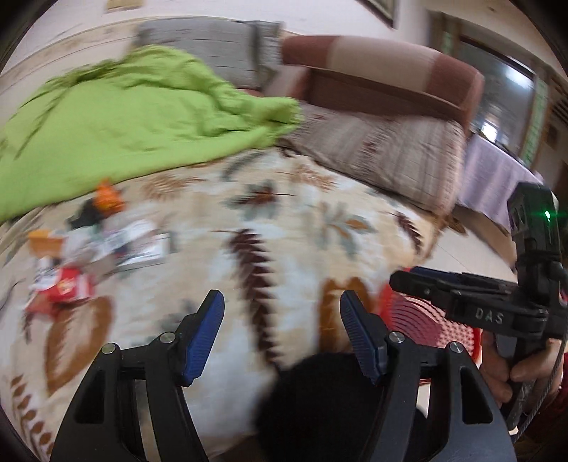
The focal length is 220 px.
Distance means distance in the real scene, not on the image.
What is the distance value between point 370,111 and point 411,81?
232 mm

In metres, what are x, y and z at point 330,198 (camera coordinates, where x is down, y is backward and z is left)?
(-0.087, -0.478, -0.106)

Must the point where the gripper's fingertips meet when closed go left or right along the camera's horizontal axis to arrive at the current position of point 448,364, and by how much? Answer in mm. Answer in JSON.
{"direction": "right", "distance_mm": 62}

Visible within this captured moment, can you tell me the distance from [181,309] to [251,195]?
0.941 ft

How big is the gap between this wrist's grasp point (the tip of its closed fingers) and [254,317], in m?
0.12

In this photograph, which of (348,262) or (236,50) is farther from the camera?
(236,50)

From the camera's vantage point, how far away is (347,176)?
599 mm

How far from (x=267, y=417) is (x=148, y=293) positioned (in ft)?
0.66

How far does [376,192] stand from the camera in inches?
21.08

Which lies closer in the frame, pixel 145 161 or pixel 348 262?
pixel 348 262

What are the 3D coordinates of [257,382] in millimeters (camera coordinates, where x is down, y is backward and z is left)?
(147, -185, 26)

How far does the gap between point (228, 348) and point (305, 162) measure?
1.758 feet

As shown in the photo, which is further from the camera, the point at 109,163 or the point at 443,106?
the point at 443,106

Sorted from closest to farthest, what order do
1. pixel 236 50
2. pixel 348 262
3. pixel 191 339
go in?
1. pixel 191 339
2. pixel 348 262
3. pixel 236 50

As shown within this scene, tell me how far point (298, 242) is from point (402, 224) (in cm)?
26.2

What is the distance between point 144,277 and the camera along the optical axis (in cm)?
25.1

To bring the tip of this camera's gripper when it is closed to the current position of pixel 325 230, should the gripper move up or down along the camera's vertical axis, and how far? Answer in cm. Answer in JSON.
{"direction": "up", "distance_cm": 4.6}

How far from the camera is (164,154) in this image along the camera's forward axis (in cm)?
49.5

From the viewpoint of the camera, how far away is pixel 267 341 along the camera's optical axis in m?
0.22

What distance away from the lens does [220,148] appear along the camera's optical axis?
58.7cm

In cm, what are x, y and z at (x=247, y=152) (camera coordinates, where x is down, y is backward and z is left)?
(-26.8, -65.5, 11.3)

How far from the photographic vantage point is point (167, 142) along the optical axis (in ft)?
1.73

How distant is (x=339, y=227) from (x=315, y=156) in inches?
13.28

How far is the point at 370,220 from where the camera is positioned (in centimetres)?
42.6

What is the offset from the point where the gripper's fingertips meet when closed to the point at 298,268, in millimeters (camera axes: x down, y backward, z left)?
(10, -171, -22)

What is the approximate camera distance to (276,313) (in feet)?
0.80

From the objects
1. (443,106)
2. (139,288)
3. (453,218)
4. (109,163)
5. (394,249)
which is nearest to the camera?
(139,288)
